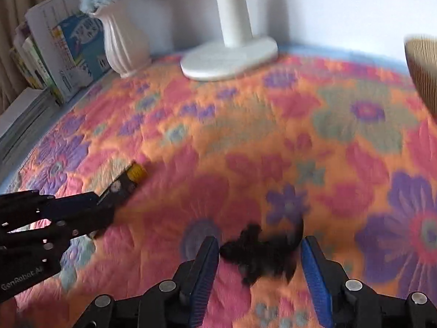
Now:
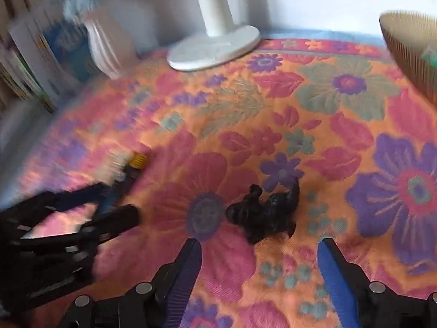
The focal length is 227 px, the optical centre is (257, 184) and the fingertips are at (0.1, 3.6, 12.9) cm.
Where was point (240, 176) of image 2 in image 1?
[242, 204]
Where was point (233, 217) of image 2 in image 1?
[231, 252]
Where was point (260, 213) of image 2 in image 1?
[260, 249]
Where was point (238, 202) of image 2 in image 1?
[235, 238]
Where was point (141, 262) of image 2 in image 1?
[130, 283]
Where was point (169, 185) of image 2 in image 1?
[165, 204]
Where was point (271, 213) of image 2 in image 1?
[271, 251]
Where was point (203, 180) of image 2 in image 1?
[202, 204]
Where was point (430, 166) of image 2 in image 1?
out of view
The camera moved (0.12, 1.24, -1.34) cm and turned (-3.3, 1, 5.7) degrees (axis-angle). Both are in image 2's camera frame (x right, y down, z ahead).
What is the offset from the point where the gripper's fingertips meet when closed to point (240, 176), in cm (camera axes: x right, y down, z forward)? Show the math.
In image 1: (242, 204)
Lens distortion: small
Without the rotation = (242, 204) rotated by (3.3, -1, -5.7) degrees = (239, 192)
Shift in y = 192 - 176 = 16 px
Pixels from centre = 192 - 184 = 8 px
Depth = (focal length × move down - pixels from centre × move ahead) / shift = (227 × 1.24 - 8 × (-1.34)) / 16 = (281.48 - (-10.72)) / 16 = 292.2 / 16 = 18.3 cm
Right of the camera = (x - centre x) × depth / focal length = (240 - 257) × 18.3 / 227 = -1.4 cm
Down from the camera = (y - centre y) × depth / focal length = (176 - 184) × 18.3 / 227 = -0.6 cm
From the fingertips = (right, down, depth) - fingertips = (-1.4, -0.6, 18.3) - (0.1, 3.6, 12.9) = (-1.5, -4.2, 5.4) cm
Would closing now pinch that exact spot? no
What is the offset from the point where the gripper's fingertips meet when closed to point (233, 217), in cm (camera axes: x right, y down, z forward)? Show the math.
In image 1: (231, 252)
Lens distortion: small
Without the rotation = (231, 252) rotated by (3.3, -1, -5.7) degrees = (234, 241)
Shift in y = 241 - 217 = 24 px
Pixels from centre = 241 - 184 = 57 px
Depth = (focal length × move down - pixels from centre × move ahead) / shift = (227 × 1.24 - 57 × (-1.34)) / 24 = (281.48 - (-76.38)) / 24 = 357.86 / 24 = 14.9 cm
Right of the camera = (x - centre x) × depth / focal length = (233 - 257) × 14.9 / 227 = -1.6 cm
Down from the camera = (y - centre y) × depth / focal length = (217 - 184) × 14.9 / 227 = 2.2 cm
From the fingertips = (right, down, depth) - fingertips = (-1.6, 2.2, 14.9) - (0.1, 3.6, 12.9) = (-1.7, -1.4, 2.0) cm
Would closing now pinch that exact spot? no
